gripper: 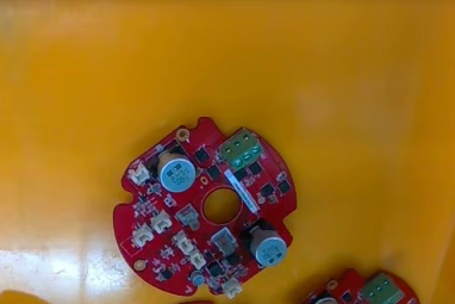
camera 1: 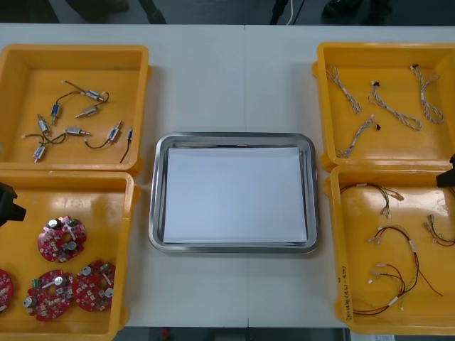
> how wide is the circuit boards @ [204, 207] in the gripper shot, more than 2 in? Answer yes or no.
yes
